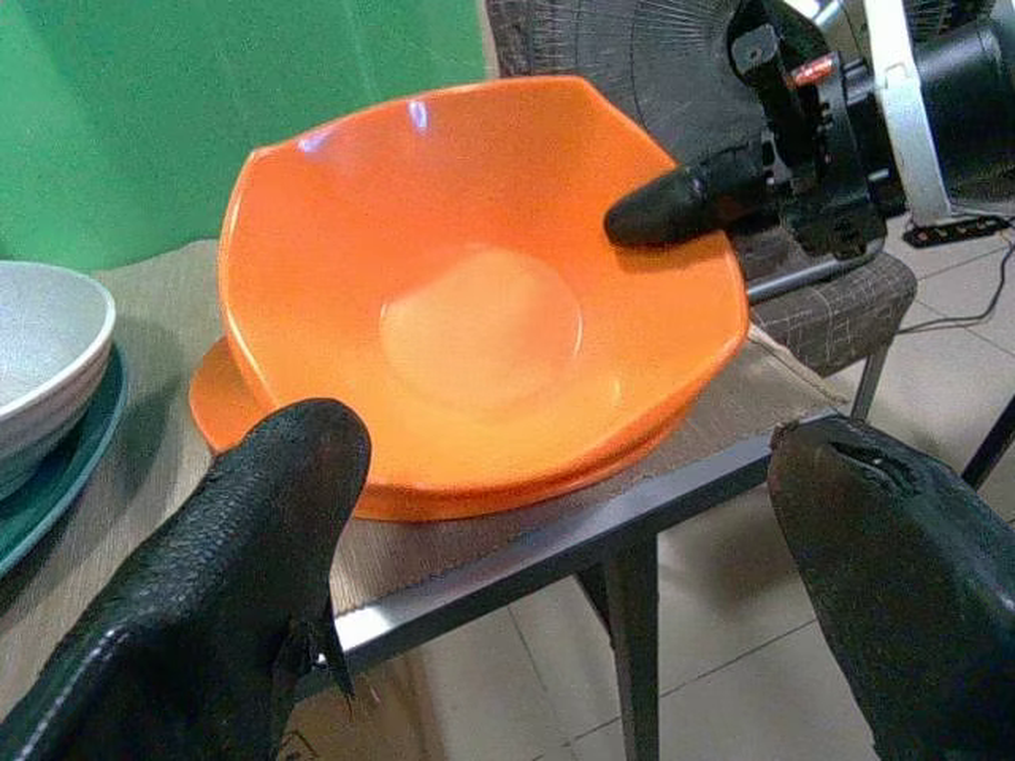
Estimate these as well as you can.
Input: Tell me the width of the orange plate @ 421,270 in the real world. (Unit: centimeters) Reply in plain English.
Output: The breadth of the orange plate @ 421,270 is about 18 cm.
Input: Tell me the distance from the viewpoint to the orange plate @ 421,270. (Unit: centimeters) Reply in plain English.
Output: The orange plate @ 421,270 sits 30 cm from the camera.
